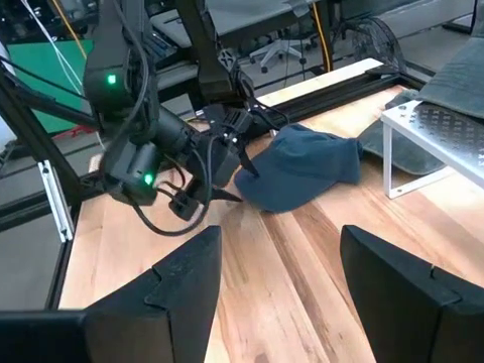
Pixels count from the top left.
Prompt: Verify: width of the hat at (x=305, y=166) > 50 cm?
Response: No

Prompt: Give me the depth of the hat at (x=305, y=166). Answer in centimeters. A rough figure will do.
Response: 50 cm, roughly.

